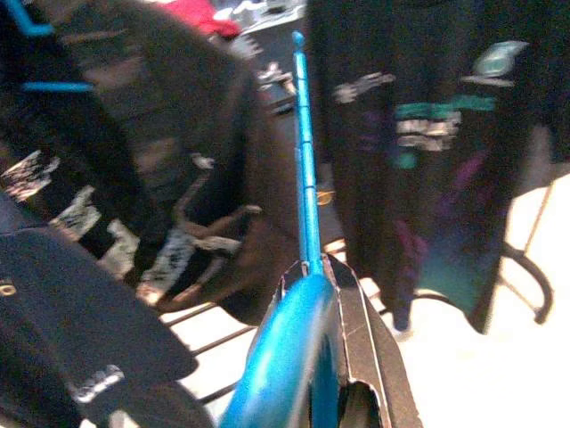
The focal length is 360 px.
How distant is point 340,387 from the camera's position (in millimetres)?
67

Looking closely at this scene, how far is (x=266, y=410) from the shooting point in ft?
0.202

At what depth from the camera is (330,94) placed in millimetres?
585

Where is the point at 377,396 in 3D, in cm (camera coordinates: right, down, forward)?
(1.6, 3.2, 6.4)

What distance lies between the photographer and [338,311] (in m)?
0.072

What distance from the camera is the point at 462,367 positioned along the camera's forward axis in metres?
0.791

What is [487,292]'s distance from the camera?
717mm

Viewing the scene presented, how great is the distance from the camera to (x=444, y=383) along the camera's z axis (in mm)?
777

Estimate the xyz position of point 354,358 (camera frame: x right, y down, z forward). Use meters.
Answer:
(0.013, 0.028, 0.069)

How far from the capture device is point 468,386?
0.771 metres

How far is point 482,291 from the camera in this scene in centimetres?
72.1
